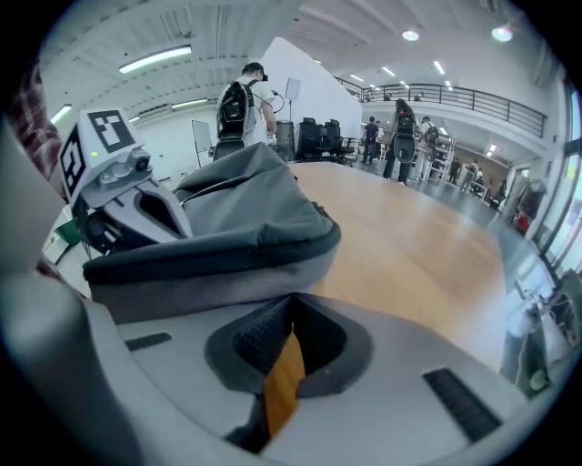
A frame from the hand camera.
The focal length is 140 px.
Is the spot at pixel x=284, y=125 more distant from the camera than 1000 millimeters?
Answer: Yes
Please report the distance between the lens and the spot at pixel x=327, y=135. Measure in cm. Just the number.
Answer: 306.3
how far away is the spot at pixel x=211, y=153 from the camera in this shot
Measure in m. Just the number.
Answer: 2.649
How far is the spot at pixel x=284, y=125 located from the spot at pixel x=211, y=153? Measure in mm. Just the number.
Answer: 1812
